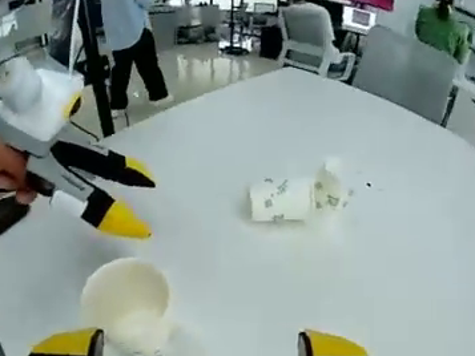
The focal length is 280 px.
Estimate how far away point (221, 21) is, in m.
4.758
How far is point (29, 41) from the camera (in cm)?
427.9
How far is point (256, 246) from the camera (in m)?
0.361
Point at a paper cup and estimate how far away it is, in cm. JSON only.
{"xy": [278, 199], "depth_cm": 35.9}
